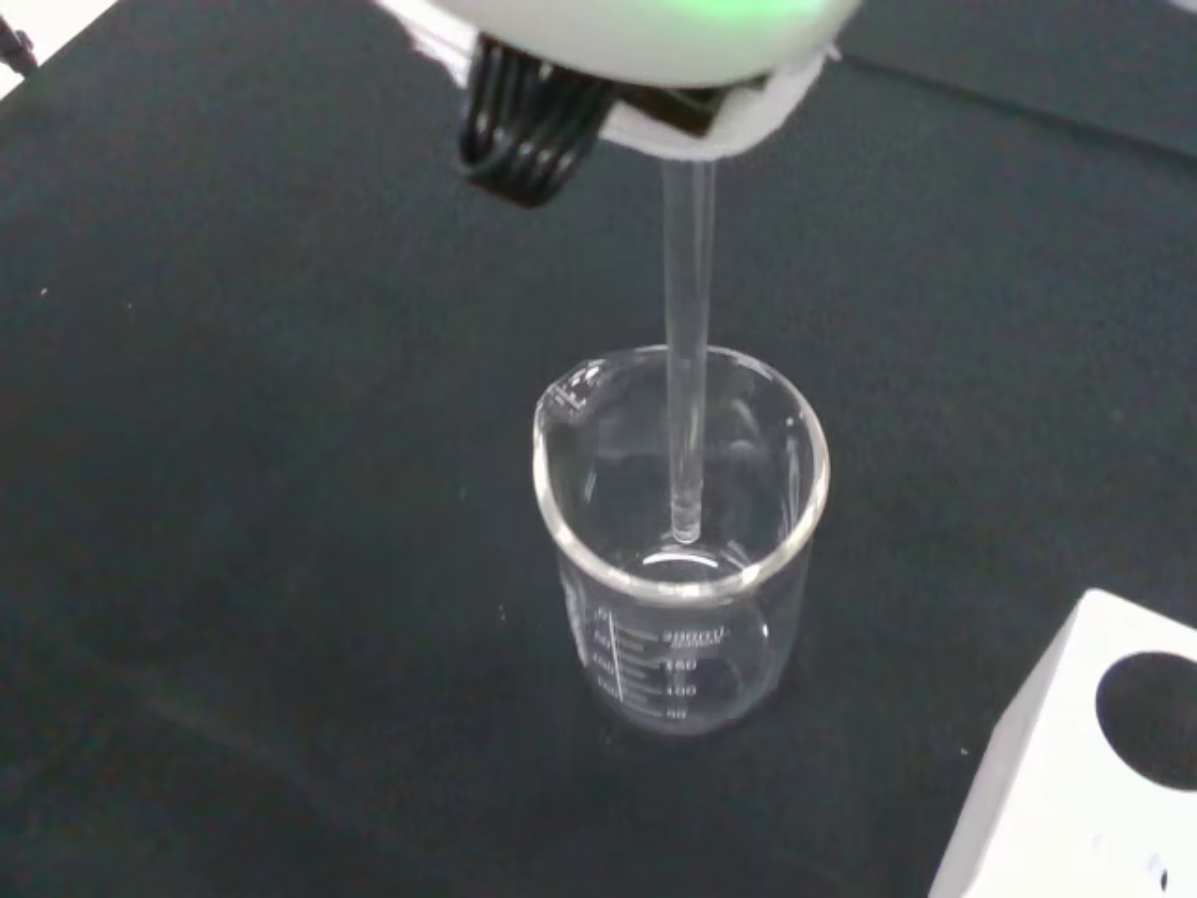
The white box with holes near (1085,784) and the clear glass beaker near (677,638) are 9.0cm apart.
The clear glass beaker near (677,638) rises 9.8cm from the table.
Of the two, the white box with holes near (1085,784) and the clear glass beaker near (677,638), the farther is the clear glass beaker.
